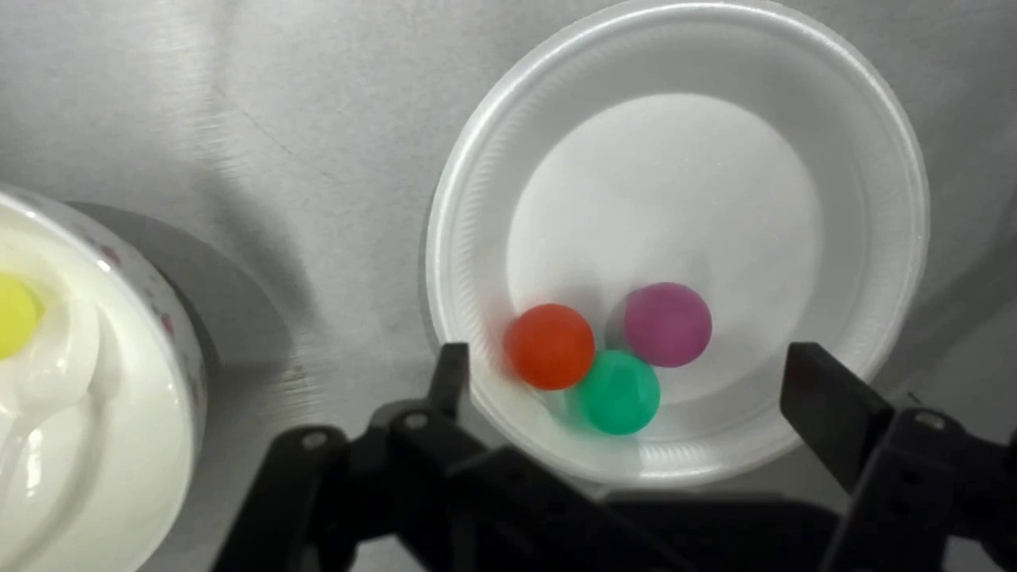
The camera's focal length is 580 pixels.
Query: Compared with the right side of the image, does the left side show more or less of the purple ball at (667,325)?
Result: less
Query: Were the purple ball at (667,325) exchanged with an item placed at the very middle of the picture, in which direction, left or right, would the purple ball at (667,325) be carried?
Result: left
